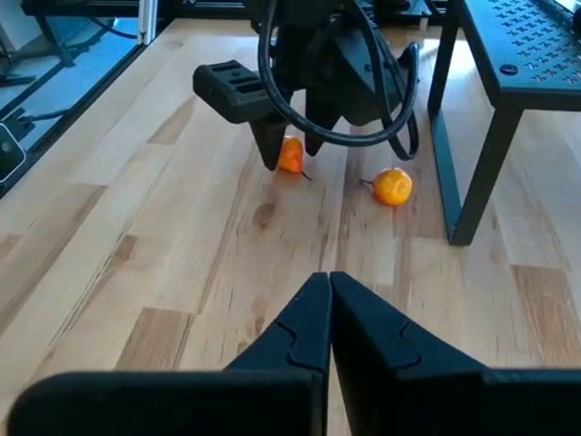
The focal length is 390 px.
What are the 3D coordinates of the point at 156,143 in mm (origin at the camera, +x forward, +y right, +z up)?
(418, -141, 79)

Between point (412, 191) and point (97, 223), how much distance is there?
0.907 feet

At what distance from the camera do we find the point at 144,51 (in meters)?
0.582

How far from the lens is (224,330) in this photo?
0.869 feet

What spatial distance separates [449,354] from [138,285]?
0.271 metres

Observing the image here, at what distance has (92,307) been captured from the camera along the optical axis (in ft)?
0.923

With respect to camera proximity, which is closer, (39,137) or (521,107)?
(521,107)

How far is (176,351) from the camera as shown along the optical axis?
0.837 ft

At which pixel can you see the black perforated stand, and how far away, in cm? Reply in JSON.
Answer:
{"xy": [580, 61], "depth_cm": 22.8}

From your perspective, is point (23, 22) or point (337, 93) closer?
point (337, 93)

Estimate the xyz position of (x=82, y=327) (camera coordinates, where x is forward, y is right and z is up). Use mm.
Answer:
(270, -142, -75)

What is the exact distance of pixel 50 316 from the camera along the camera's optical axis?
10.91 inches

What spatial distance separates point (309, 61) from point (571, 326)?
253 millimetres

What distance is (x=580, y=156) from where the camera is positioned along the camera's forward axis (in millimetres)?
377

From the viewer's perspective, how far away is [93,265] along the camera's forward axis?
1.010 feet

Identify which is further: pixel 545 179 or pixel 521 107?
pixel 545 179

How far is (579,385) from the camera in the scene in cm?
3.5

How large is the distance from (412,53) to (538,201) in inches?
6.96
